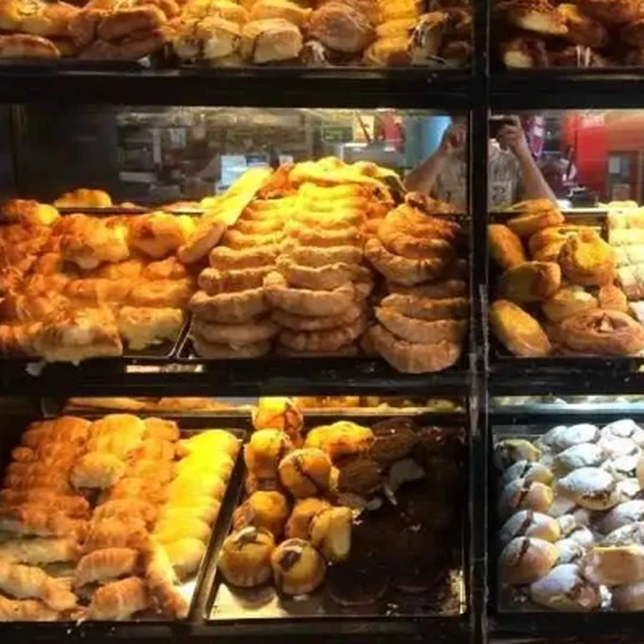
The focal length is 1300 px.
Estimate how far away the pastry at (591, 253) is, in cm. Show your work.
Edges: (588, 228), (588, 287)
True span ~ 12.3 cm
Span in the image = 287 - 228 = 59 px
Depth = focal length * true span / span in the image = 1300 * 12.3 / 59 = 271.0 cm
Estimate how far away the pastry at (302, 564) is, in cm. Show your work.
Edges: (298, 538), (298, 596)
True span ~ 11.9 cm
Span in the image = 596 - 538 = 58 px
Depth = focal length * true span / span in the image = 1300 * 11.9 / 58 = 266.7 cm
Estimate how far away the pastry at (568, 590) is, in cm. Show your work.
Edges: (529, 588), (599, 588)
True span ~ 14.1 cm
Span in the image = 599 - 529 = 70 px
Depth = focal length * true span / span in the image = 1300 * 14.1 / 70 = 261.9 cm
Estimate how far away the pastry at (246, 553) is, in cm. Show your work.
Edges: (246, 526), (246, 588)
True span ~ 12.8 cm
Span in the image = 588 - 526 = 62 px
Depth = focal length * true span / span in the image = 1300 * 12.8 / 62 = 268.4 cm
